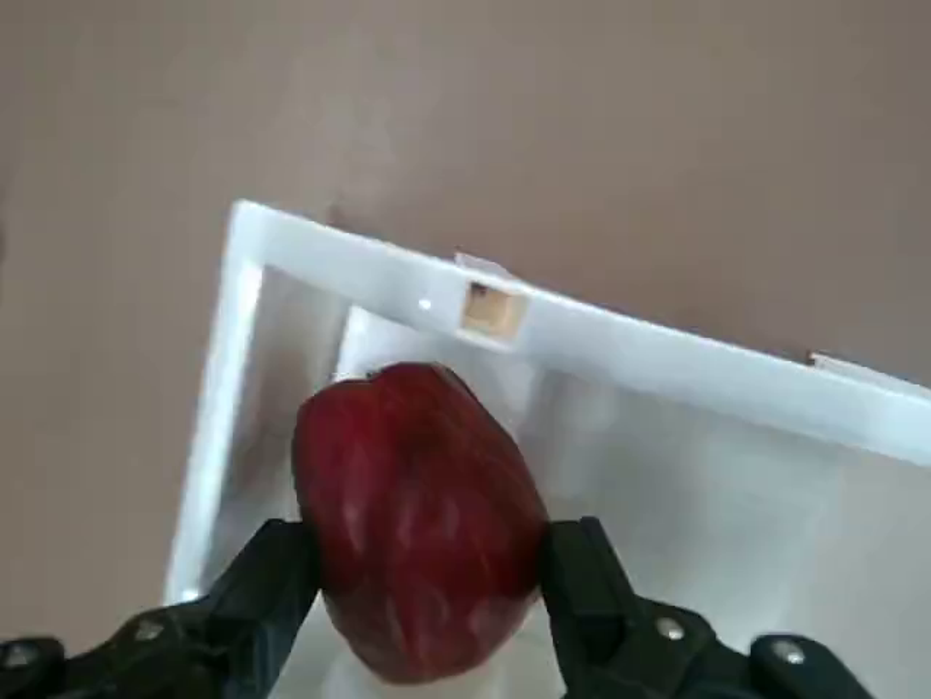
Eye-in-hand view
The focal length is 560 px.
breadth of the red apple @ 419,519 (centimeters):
5.2
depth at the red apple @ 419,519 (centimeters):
11.9
